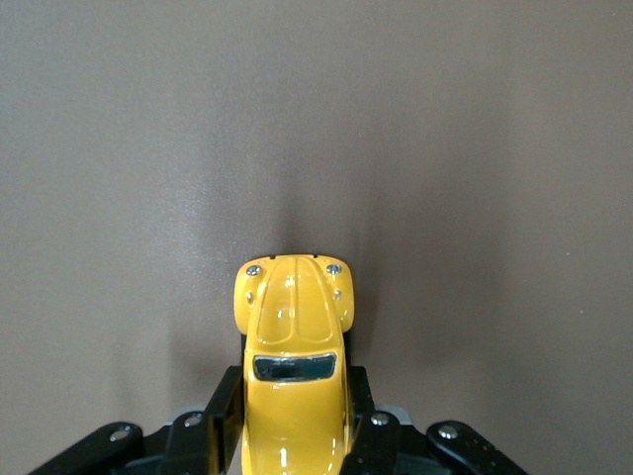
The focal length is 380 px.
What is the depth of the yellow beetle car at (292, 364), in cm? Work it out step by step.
Actual size ≈ 3.7 cm
Opposite edges: (243, 364), (345, 364)
Apparent size = 345 - 243 = 102 px
Depth = focal length × actual size / apparent size = 380 × 3.7 / 102 = 13.8 cm
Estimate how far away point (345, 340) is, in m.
0.170
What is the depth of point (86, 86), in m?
0.159
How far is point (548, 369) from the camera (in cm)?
17.7
